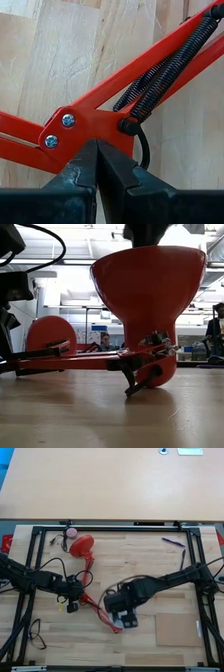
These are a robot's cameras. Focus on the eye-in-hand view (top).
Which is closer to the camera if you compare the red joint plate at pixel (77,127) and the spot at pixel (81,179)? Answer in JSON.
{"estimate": "spot at pixel (81,179)"}
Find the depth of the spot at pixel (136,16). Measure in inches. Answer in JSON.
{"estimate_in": 6.3}
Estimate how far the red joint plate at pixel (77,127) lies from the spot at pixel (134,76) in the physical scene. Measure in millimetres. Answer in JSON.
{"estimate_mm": 42}
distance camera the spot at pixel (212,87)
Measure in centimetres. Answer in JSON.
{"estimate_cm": 16.6}
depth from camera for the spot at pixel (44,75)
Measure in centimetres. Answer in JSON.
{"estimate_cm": 13.4}
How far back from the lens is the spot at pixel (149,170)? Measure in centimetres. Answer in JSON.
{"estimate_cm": 14.3}
